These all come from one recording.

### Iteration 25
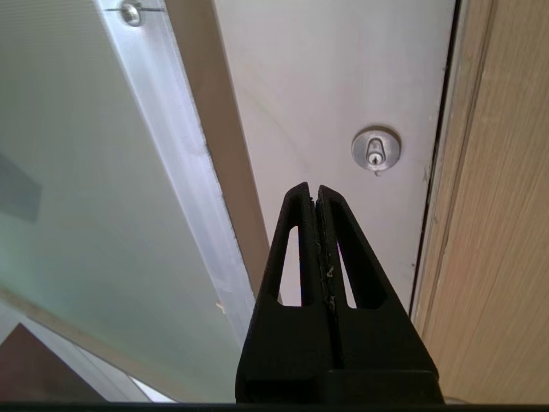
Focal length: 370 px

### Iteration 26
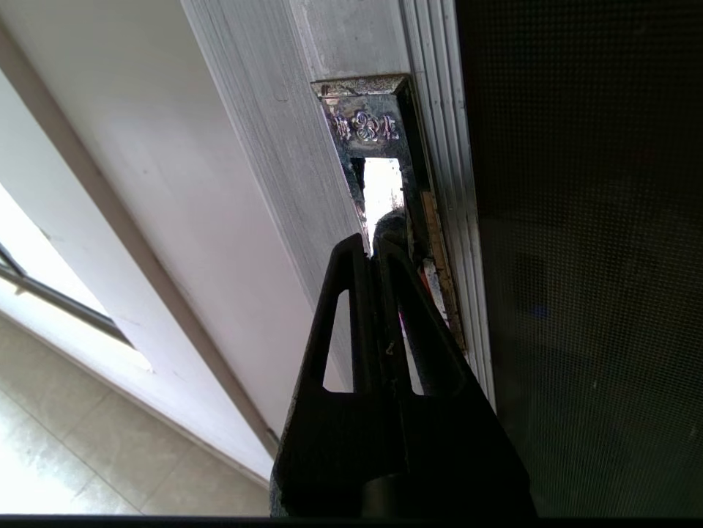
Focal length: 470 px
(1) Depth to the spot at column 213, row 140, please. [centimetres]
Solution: around 51.3 centimeters
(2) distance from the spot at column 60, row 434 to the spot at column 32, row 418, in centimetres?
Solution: around 24.8 centimeters
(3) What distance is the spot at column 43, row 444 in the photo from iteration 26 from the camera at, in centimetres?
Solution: around 199.5 centimeters
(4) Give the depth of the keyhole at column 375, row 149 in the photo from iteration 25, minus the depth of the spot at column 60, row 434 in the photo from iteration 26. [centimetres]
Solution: -166.2 centimeters
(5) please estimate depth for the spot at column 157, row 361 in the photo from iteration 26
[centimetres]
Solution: around 127.9 centimeters
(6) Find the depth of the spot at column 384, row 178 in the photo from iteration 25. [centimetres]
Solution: around 36.5 centimeters
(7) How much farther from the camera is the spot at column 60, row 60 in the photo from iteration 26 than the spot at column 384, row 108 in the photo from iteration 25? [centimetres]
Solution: 26.2 centimeters
